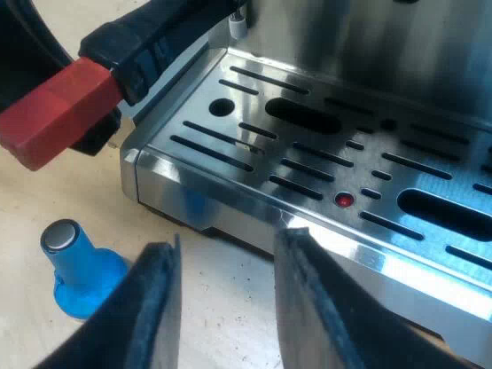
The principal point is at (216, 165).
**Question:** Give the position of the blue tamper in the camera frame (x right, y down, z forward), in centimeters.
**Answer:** (-8.0, 6.7, 34.3)

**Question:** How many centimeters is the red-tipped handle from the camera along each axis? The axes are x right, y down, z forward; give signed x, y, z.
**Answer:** (-6.1, -1.8, 20.3)

